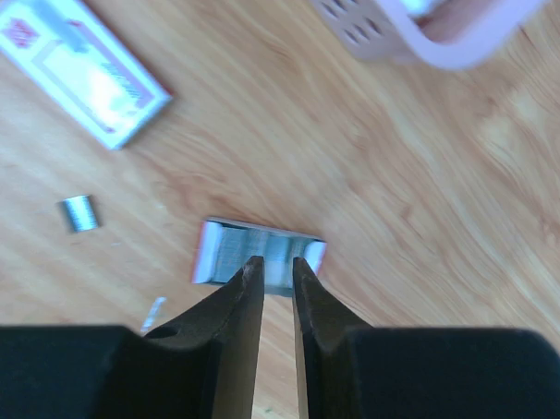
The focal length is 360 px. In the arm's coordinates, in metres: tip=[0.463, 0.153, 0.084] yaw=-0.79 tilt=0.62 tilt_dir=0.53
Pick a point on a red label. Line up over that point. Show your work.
Red label: at (19, 31)
Where the gripper would land: (263, 225)
Gap right in the image ≈ -0.103 m
Gap up in the image ≈ 0.095 m
Image right, in the arm's axes = (cos(yaw), sin(yaw)) = (cos(-0.79), sin(-0.79)) = (0.704, -0.710)
Image up, in the arm's axes = (-sin(yaw), cos(yaw)) = (0.710, 0.704)
Move = gap right × image right + gap up × image up = -0.103 × (0.704, -0.710) + 0.095 × (0.710, 0.704) = (-0.005, 0.140) m
Goal = tip + move = (0.463, 0.153) + (-0.005, 0.140) = (0.458, 0.293) m
Length of the move = √((-0.005)² + 0.140²) = 0.140 m
Lined up before the move (within 0.02 m)? 0.140 ≥ 0.02, so no
